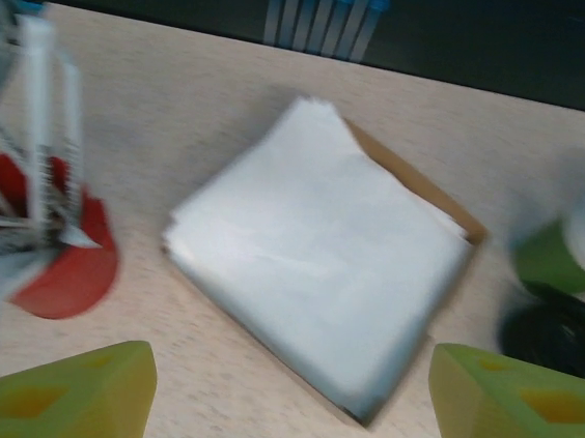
**Question:** Pick the nearer of the napkin box at pixel (317, 252) and the spot at pixel (165, 46).
**Answer:** napkin box at pixel (317, 252)

**Question:** Give me the range from the camera to the round black lid at pixel (561, 331). Answer in mm. Just the number.
**Answer:** 364

**Question:** Which is at a greater distance from the camera, the spot at pixel (260, 99) or the spot at pixel (329, 329)?
**Answer:** spot at pixel (260, 99)

**Question:** The spot at pixel (77, 309) or the spot at pixel (73, 381), farther from camera?
**Answer:** spot at pixel (77, 309)

